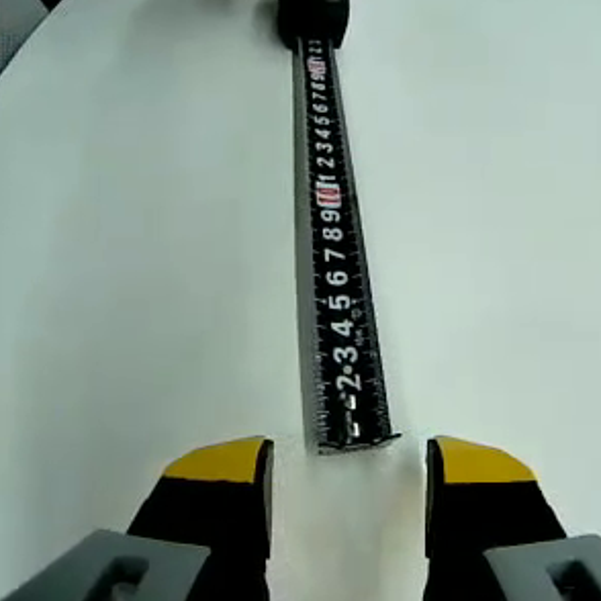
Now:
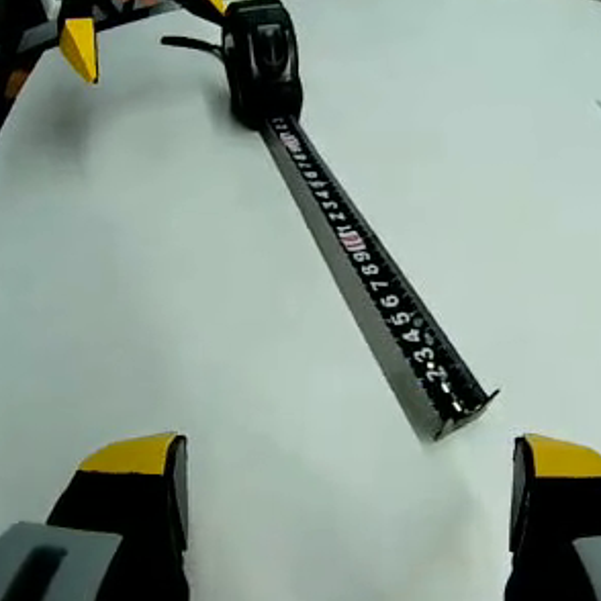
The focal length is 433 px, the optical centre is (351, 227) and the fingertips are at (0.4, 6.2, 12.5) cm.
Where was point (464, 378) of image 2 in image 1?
[376, 400]
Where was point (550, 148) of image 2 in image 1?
out of view
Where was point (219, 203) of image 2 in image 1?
[221, 120]
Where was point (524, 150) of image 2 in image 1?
[584, 146]
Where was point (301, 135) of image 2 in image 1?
[331, 64]
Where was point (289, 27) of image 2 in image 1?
out of view
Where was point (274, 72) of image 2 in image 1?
out of view
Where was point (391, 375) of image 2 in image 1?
[305, 363]
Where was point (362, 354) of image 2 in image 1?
[286, 329]
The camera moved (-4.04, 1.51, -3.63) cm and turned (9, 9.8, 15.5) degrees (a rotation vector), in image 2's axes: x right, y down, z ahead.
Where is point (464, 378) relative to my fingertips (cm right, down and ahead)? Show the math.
Match in image 1: (376, 400)
Lens distortion: significant, but it mostly cancels in the depth
Corrected for the turn = (376, 400) rotated by (-9, -9.8, -15.5) degrees = (360, 479)
Shift in x = 360 - 464 = -104 px
Pixels from centre = 360 - 351 = 9 px
Depth = (focal length × move right - pixels from centre × move ahead) / shift = (433 × (-4.04) - 9 × (-3.63)) / (-104) = (-1749.32 - (-32.67)) / (-104) = -1716.65 / (-104) = 16.5 cm
Right of the camera ≈ 4.6 cm
Down from the camera ≈ 6.2 cm
From the fingertips = (right, down, depth) - fingertips = (4.6, 6.2, 16.5) - (0.4, 6.2, 12.5) = (4.2, 0.0, 4.0) cm
Would the fingertips close on that exact spot? no
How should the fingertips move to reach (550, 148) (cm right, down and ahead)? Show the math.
Match in image 1: out of view, so can't triangulate
Depth by eye ≈ 30.6 cm
Right of the camera ≈ 15.5 cm
Down from the camera ≈ -6.1 cm
From the fingertips = (right, down, depth) - fingertips = (15.5, -6.1, 30.6) - (0.4, 6.2, 12.5) = (15.1, -12.3, 18.1) cm
Would the fingertips close on that exact spot? no
